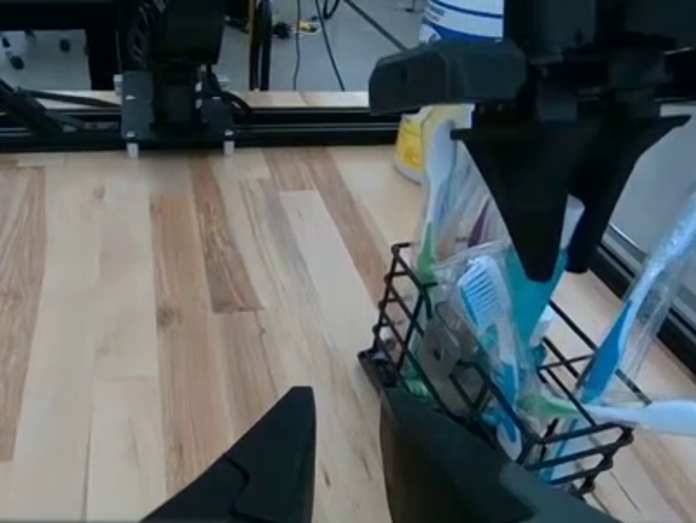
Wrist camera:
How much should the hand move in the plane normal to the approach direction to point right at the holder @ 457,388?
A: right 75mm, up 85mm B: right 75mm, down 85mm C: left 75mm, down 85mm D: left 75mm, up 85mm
B
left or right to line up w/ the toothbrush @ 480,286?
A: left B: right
B
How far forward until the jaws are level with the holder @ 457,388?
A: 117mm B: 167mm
B
